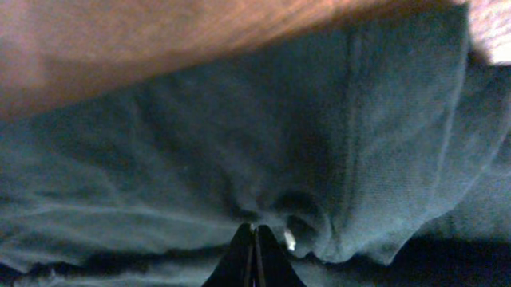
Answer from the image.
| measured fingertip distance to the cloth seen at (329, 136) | 4.7 centimeters. |
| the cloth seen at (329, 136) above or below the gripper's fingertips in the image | Above. |
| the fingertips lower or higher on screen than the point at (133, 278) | Higher. |
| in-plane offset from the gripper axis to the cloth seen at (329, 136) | Right: 2.8 centimeters and up: 3.3 centimeters. |
